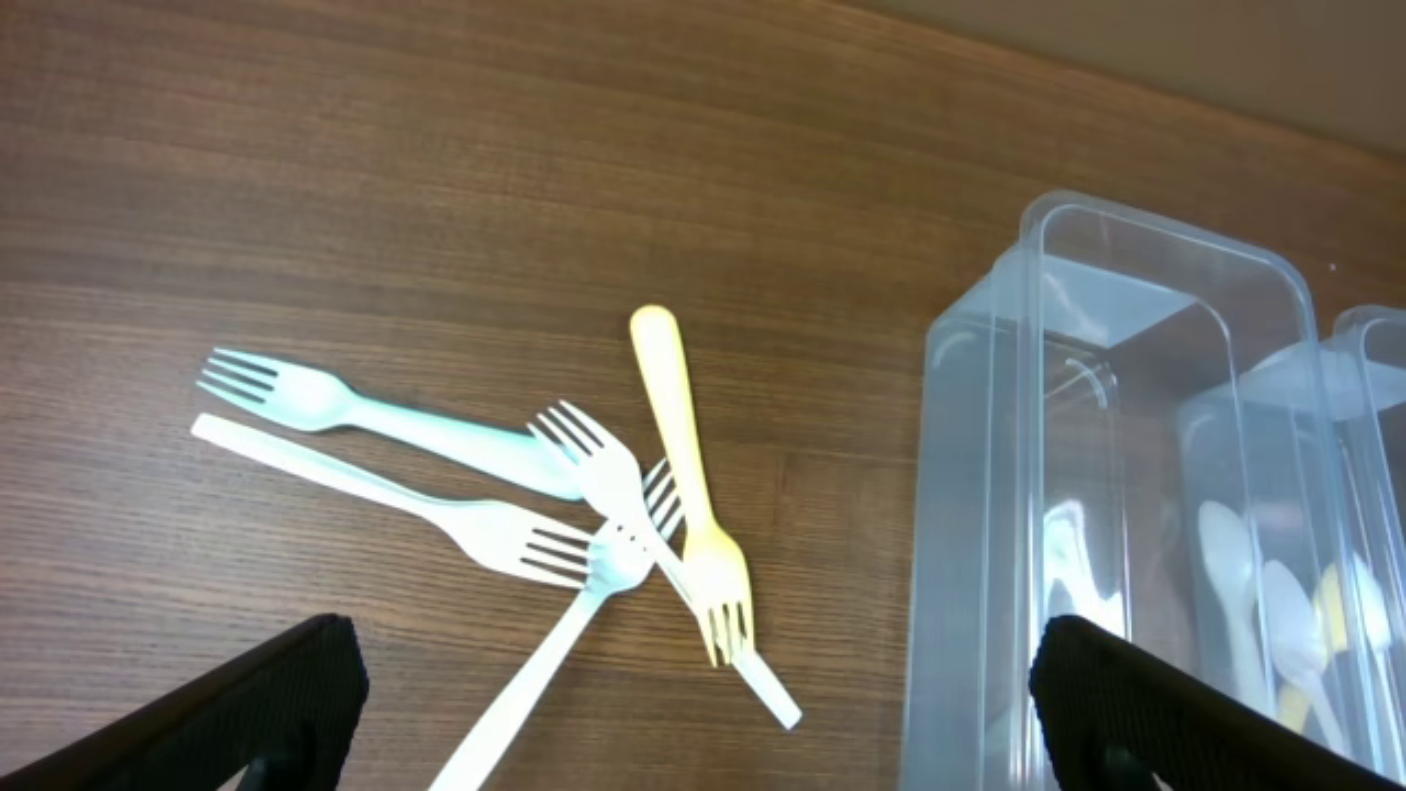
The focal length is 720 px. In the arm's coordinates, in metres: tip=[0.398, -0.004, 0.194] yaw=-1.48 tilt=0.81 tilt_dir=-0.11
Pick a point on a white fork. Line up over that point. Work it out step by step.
White fork: at (506, 535)
Spot straight below the gripper: (595, 643)
Error right in the picture ~ -0.038 m
Error up in the picture ~ 0.041 m
Picture right, in the arm's axes = (cos(yaw), sin(yaw)) = (cos(-1.48), sin(-1.48)) = (0.091, -0.996)
Picture up, in the arm's axes = (-sin(yaw), cos(yaw)) = (0.996, 0.091)
Move = error right * picture right + error up * picture up = -0.038 * (0.091, -0.996) + 0.041 * (0.996, 0.091) = (0.037, 0.042) m
Goal = tip + move = (0.398, -0.004) + (0.037, 0.042) = (0.435, 0.038) m
Distance to move = sqrt(0.037**2 + 0.042**2) = 0.056 m
Lined up already (within 0.02 m)? 0.056 >= 0.02, so no
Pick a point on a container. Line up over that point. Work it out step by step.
Container: at (1110, 418)
Spot straight below the gripper: (595, 643)
Error right in the picture ~ 0.262 m
Error up in the picture ~ 0.114 m
Picture right, in the arm's axes = (cos(yaw), sin(yaw)) = (cos(-1.48), sin(-1.48)) = (0.091, -0.996)
Picture up, in the arm's axes = (-sin(yaw), cos(yaw)) = (0.996, 0.091)
Move = error right * picture right + error up * picture up = 0.262 * (0.091, -0.996) + 0.114 * (0.996, 0.091) = (0.137, -0.251) m
Goal = tip + move = (0.398, -0.004) + (0.137, -0.251) = (0.535, -0.255) m
Distance to move = sqrt(0.137**2 + (-0.251)**2) = 0.286 m
Lined up already (within 0.02 m)? 0.286 >= 0.02, so no
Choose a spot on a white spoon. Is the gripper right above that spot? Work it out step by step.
White spoon: at (1226, 550)
Spot straight below the gripper: (595, 643)
Error right in the picture ~ 0.299 m
Error up in the picture ~ 0.044 m
Picture right, in the arm's axes = (cos(yaw), sin(yaw)) = (cos(-1.48), sin(-1.48)) = (0.091, -0.996)
Picture up, in the arm's axes = (-sin(yaw), cos(yaw)) = (0.996, 0.091)
Move = error right * picture right + error up * picture up = 0.299 * (0.091, -0.996) + 0.044 * (0.996, 0.091) = (0.071, -0.294) m
Goal = tip + move = (0.398, -0.004) + (0.071, -0.294) = (0.469, -0.298) m
Distance to move = sqrt(0.071**2 + (-0.294)**2) = 0.302 m
Lined up (within 0.02 m)? 0.302 >= 0.02, so no
